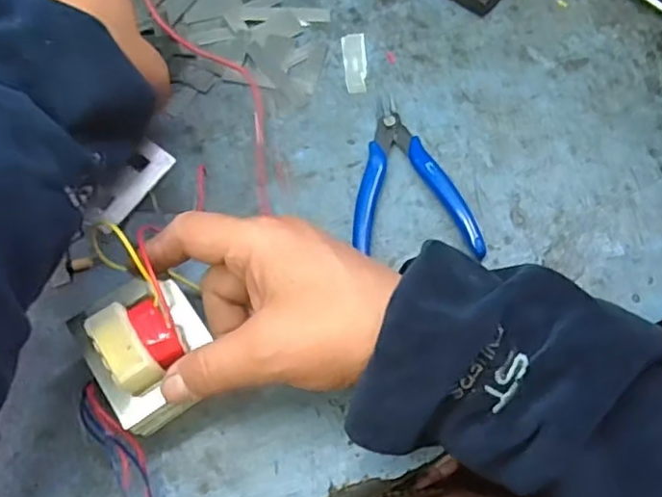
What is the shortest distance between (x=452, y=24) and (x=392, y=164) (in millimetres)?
130

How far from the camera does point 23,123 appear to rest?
25.6 centimetres

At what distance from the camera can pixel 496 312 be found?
28.0 cm

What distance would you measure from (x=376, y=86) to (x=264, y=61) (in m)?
0.083

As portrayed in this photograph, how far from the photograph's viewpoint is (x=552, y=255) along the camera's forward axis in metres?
0.382

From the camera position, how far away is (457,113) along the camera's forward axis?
426 mm

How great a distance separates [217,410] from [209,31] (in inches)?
10.71

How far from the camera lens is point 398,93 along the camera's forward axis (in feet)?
1.423

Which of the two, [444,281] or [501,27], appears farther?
[501,27]

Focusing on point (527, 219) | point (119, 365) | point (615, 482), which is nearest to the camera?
point (615, 482)

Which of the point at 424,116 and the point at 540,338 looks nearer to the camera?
the point at 540,338

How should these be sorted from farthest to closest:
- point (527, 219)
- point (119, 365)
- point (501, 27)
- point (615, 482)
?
point (501, 27) → point (527, 219) → point (119, 365) → point (615, 482)

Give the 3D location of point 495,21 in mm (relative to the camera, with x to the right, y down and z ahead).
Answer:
(121, -167, 452)

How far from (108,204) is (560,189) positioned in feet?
0.951

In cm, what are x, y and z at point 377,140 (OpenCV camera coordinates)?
(3.1, -7.2, 41.4)

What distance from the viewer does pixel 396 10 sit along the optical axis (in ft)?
1.528

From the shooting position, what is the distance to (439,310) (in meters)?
0.272

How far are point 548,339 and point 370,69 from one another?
242 millimetres

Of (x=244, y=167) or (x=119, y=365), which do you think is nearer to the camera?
(x=119, y=365)

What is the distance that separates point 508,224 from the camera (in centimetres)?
39.2

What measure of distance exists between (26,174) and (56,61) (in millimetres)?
53

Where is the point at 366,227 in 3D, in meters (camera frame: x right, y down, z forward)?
(0.022, -0.013, 0.387)

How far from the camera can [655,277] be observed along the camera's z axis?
1.215 feet
